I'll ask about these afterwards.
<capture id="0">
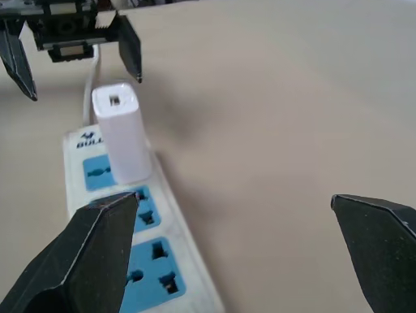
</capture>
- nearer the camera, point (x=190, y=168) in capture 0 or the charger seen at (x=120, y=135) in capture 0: the charger seen at (x=120, y=135) in capture 0
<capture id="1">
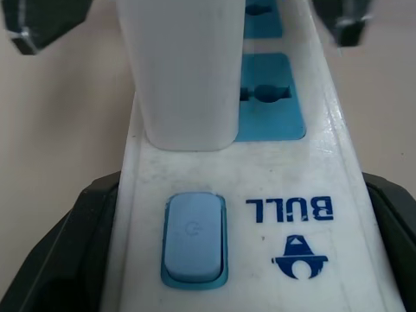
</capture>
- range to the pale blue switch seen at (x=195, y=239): 67mm
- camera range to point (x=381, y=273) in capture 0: 75mm
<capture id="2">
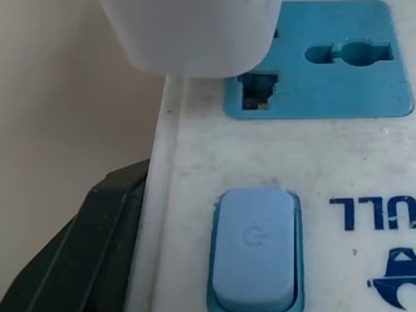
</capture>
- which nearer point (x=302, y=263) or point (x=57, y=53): point (x=302, y=263)
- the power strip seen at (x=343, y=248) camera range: 67mm
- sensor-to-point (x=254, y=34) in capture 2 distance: 70mm
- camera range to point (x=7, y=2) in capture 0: 245mm
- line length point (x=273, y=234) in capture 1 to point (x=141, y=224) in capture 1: 27mm
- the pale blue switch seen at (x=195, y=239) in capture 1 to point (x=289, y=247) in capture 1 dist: 19mm
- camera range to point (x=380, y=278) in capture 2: 64mm
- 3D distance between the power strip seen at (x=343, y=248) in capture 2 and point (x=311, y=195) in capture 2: 9mm
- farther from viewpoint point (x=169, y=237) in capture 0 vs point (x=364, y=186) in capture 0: point (x=364, y=186) in capture 0
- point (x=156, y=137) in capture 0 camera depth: 276mm
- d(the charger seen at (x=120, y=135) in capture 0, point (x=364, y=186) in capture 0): 164mm
